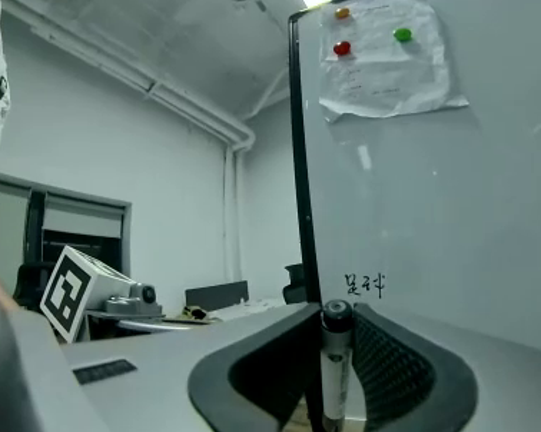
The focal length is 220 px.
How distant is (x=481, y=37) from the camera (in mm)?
159

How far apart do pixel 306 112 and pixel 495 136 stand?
0.272m

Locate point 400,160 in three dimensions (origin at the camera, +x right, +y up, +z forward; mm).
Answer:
(156, 69, 227)

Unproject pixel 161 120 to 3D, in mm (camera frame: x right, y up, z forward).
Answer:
(-1260, 1008, 2320)

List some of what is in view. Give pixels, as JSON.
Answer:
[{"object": "marker", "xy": [334, 359]}]

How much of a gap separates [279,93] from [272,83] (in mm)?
255

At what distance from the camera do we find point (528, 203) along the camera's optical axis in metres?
0.130

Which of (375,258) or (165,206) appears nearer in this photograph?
(375,258)

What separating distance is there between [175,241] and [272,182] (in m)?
1.307

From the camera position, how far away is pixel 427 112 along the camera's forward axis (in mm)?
210

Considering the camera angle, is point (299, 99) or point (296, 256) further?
point (296, 256)

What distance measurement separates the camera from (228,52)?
7.586 feet

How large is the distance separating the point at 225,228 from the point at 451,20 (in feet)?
9.181

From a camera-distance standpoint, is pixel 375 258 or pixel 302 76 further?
pixel 302 76

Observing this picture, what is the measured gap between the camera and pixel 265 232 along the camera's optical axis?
275.0 centimetres

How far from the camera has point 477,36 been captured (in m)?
0.163

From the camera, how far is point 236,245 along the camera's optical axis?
2.879m

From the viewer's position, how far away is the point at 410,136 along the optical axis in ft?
0.726
